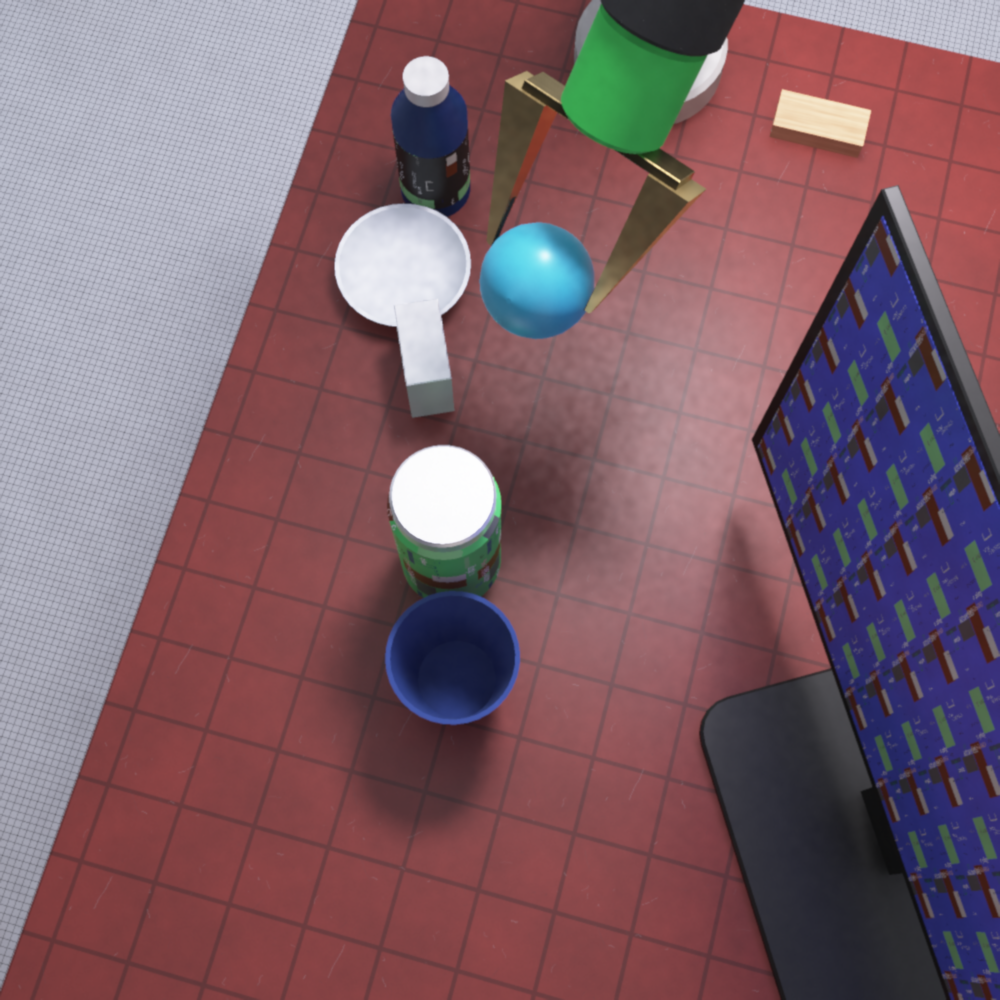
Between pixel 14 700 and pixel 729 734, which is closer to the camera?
pixel 729 734

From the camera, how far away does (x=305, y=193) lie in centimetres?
103.5

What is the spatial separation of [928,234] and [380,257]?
1.354 feet

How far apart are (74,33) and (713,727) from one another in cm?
160.2

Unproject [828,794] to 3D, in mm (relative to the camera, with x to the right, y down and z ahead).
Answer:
(216, 193, 892)

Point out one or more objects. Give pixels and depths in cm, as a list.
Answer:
- jar [446, 521]: 79.9 cm
- bowl [401, 261]: 101.3 cm

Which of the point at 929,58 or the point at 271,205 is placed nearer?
the point at 929,58

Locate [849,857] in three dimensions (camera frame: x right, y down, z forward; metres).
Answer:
(0.226, 0.232, 0.880)

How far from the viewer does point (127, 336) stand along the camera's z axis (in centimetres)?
187.7

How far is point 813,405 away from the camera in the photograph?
0.753m

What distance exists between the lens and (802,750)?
900mm

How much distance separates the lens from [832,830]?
0.885 meters

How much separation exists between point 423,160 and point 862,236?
1.344 feet

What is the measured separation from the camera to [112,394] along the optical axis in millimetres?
1852

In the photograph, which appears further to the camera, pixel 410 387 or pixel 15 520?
pixel 15 520

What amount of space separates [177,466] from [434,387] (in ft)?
3.180

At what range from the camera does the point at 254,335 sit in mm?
1000

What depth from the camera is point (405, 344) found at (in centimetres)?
93.0
